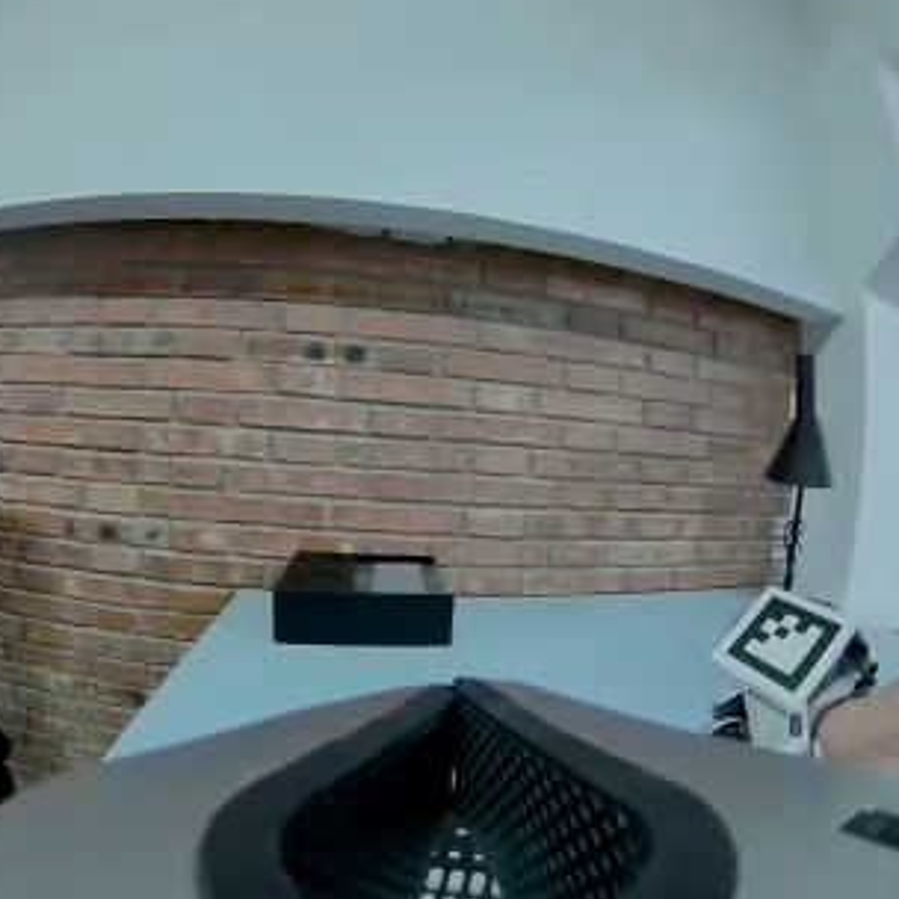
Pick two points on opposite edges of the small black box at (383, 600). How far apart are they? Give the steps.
Real size ≈ 23.9 cm
Endpoints: (273, 596), (450, 604)
Size in pixels = √((450 - 273)² + (604 - 596)²) = 177 px
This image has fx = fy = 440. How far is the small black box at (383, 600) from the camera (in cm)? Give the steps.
Distance from the camera = focal length · real size / size in pixels = 440 · 23.9 / 177 = 59.4 cm
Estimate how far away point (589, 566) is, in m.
0.854
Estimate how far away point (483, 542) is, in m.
0.817
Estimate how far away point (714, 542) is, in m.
0.905
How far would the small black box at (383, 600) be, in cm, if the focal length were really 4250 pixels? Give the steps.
Distance from the camera = focal length · real size / size in pixels = 4250 · 23.9 / 177 = 573.9 cm
